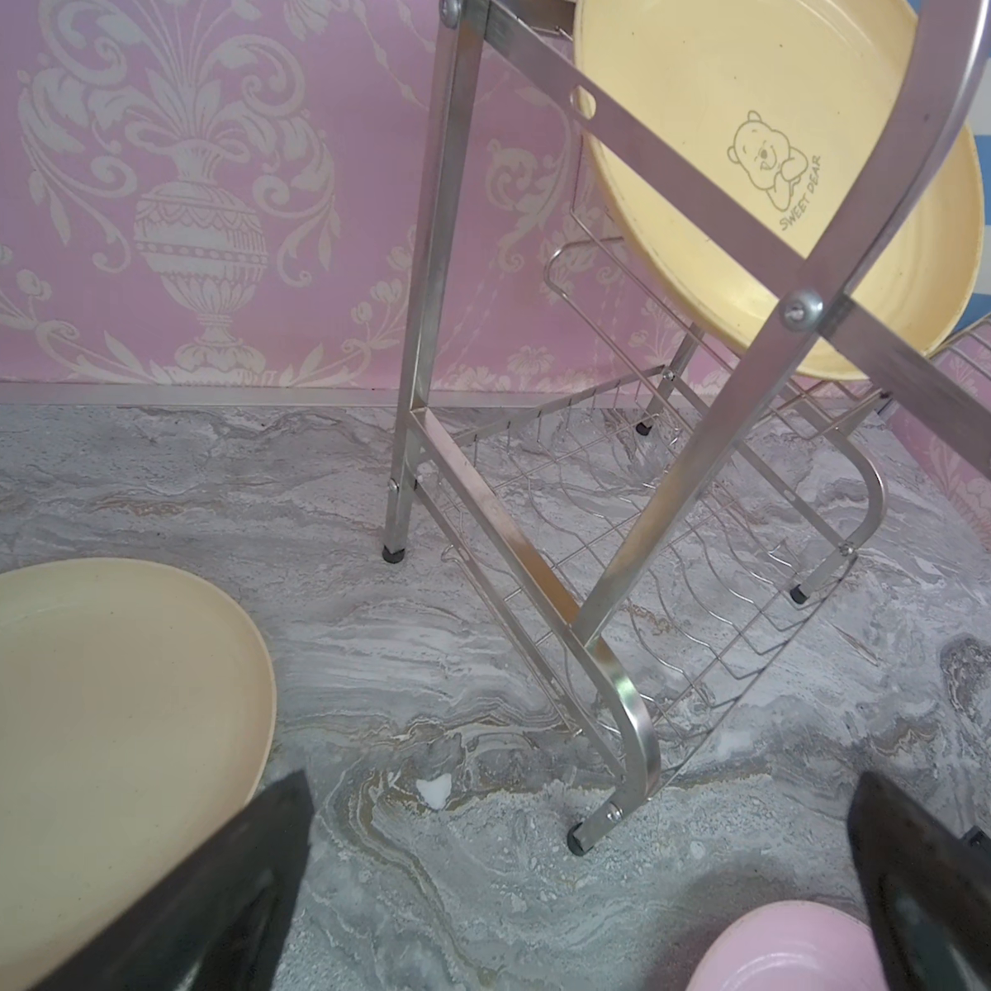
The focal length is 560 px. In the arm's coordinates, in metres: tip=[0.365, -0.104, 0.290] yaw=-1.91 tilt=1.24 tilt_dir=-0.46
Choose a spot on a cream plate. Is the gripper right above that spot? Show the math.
Cream plate: pixel (7, 730)
Going straight down, the gripper lands at: (392, 967)
Gap right in the image: about -0.216 m
Gap up in the image: about 0.086 m
Image right, in the arm's axes = (cos(yaw), sin(yaw)) = (cos(-1.91), sin(-1.91)) = (-0.333, -0.943)
Image up, in the arm's axes = (-sin(yaw), cos(yaw)) = (0.943, -0.333)
Move = gap right * image right + gap up * image up = -0.216 * (-0.333, -0.943) + 0.086 * (0.943, -0.333) = (0.153, 0.175) m
Target = tip + move = (0.365, -0.104) + (0.153, 0.175) = (0.518, 0.071) m
Length of the move = sqrt(0.153^2 + 0.175^2) = 0.232 m
Lined up (within 0.02 m)? 0.232 >= 0.02, so no
